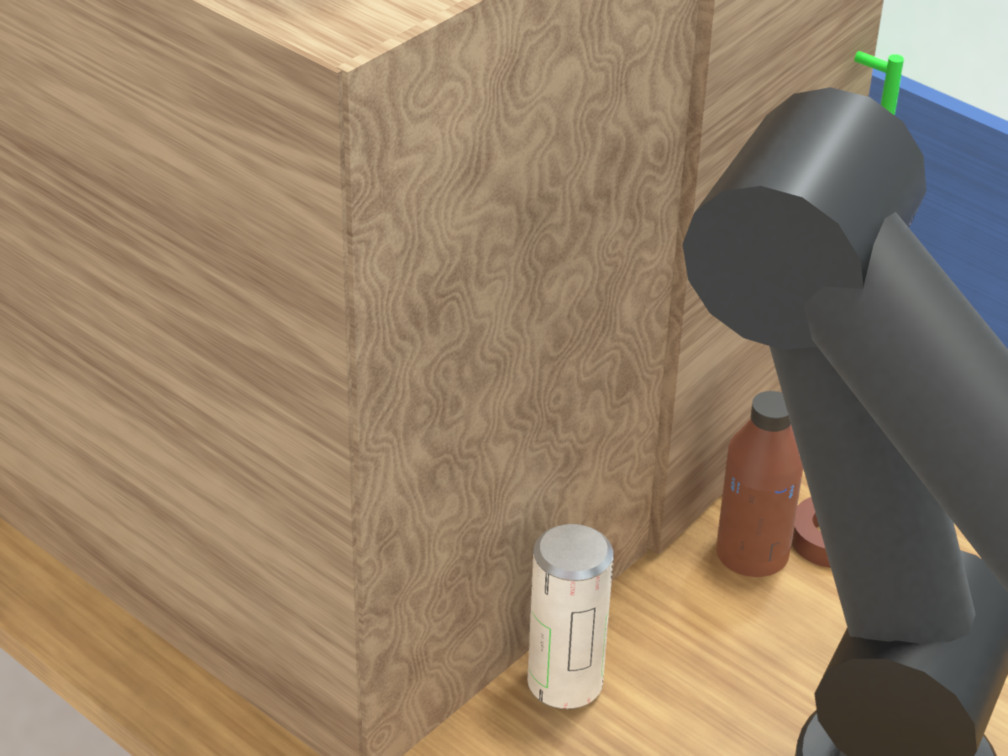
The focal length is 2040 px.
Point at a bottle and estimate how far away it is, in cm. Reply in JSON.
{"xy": [760, 491], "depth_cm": 147.2}
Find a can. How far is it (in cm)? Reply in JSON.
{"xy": [569, 615], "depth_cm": 135.7}
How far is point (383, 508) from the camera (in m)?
1.226
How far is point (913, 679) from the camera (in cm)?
122.1
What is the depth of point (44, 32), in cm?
118.5
